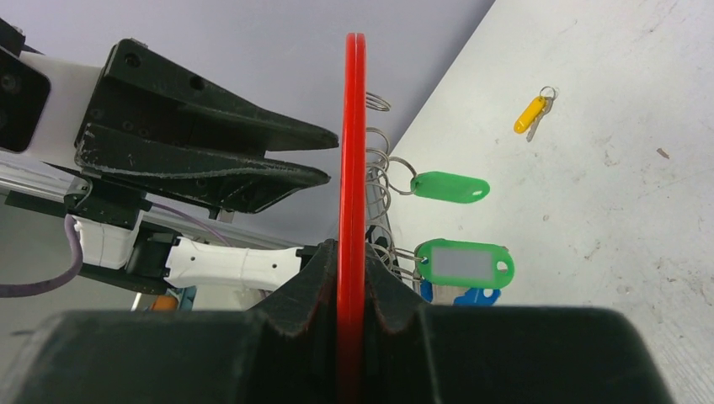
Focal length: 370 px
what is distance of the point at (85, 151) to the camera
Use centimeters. 18 cm
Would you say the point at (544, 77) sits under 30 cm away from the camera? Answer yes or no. no
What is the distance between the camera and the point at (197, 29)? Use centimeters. 58 cm
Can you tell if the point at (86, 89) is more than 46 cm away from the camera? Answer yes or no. no
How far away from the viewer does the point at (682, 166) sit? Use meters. 0.27 m
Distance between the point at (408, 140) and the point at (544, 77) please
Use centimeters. 29 cm
